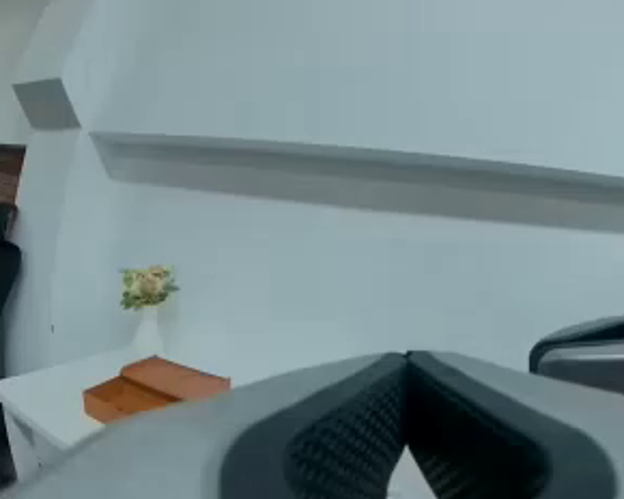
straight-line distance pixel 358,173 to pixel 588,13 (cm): 95
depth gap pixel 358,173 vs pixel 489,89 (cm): 30
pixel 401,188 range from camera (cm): 100
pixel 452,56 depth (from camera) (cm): 77
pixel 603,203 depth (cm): 80
